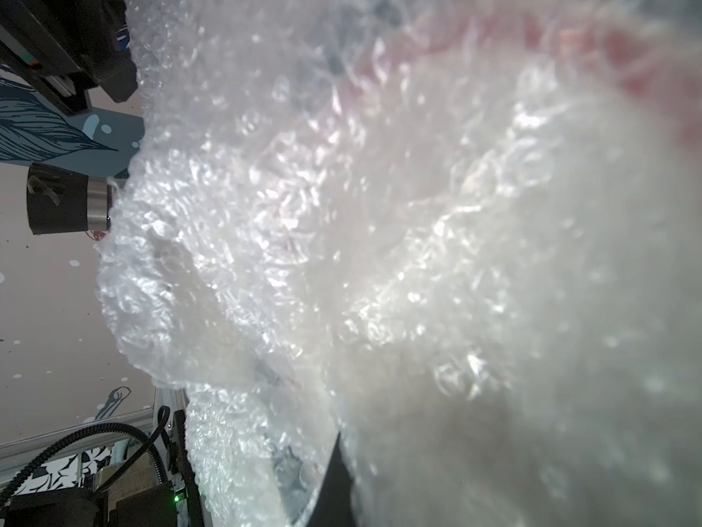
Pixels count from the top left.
(1) The spot at pixel column 71, row 185 — depth?
Solution: approximately 0.277 meters
(2) In this picture, how far from the camera is the spot at pixel column 191, row 299?
Solution: approximately 0.114 meters
(3) What's the as-the-crow-flies distance from the spot at pixel column 135, row 273 to the spot at pixel column 71, row 185?
Solution: approximately 0.250 meters
(4) what depth is the spot at pixel column 348, row 492 at
Solution: approximately 0.065 meters
(5) What's the distance to the spot at pixel column 135, row 273 from the camera position?
Solution: approximately 0.113 meters
(6) Can you measure the spot at pixel column 384, row 480 to the spot at pixel column 327, row 128?
Solution: approximately 0.075 meters
